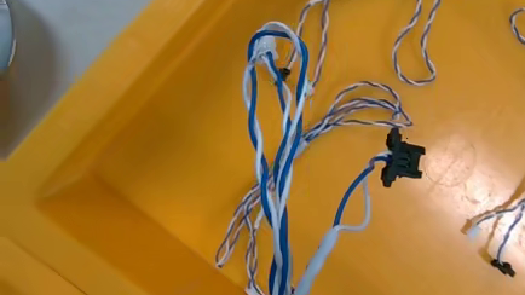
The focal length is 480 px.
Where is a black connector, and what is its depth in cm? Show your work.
Position in the image: (404, 160)
Edges: (384, 156), (420, 162)
Span in pixels = sqrt((420 - 384)^2 + (162 - 156)^2) = 36 px
Physical span: about 2.1 cm
Depth = focal length * physical span / span in pixels = 480 * 2.1 / 36 = 28.0 cm
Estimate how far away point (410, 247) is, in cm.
27.8
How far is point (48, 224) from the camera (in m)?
0.188
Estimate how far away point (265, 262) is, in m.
0.267
